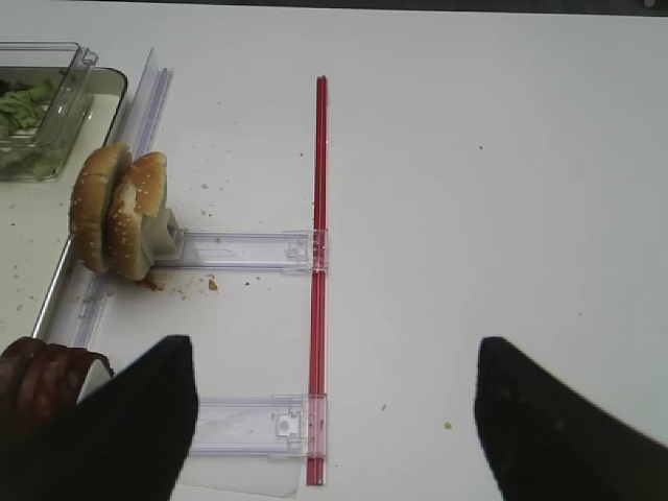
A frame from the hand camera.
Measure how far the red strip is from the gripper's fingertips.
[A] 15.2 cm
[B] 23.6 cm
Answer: B
